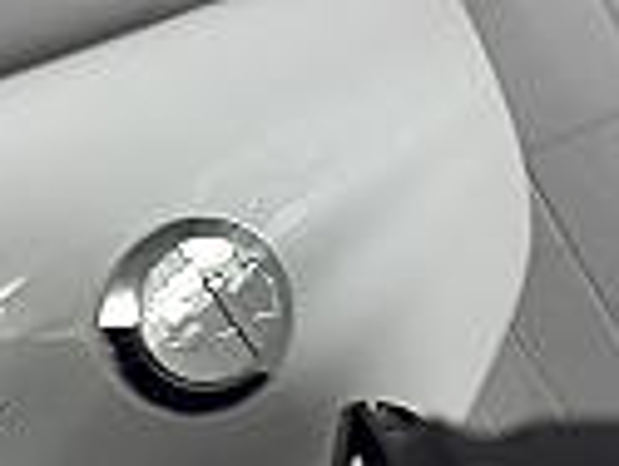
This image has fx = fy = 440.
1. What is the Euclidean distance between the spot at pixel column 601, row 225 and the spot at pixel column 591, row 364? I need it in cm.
I'd say 12 centimetres.
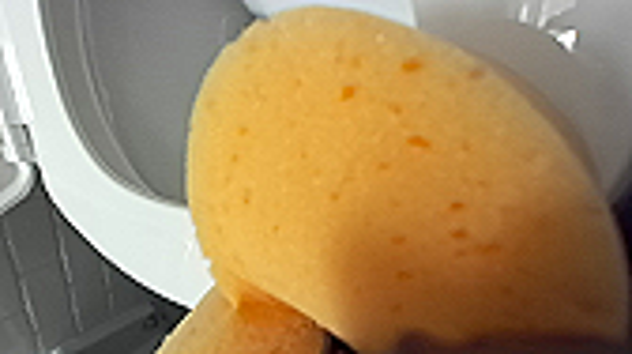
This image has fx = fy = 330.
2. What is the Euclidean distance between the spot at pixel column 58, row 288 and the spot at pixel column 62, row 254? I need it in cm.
I'd say 8 centimetres.
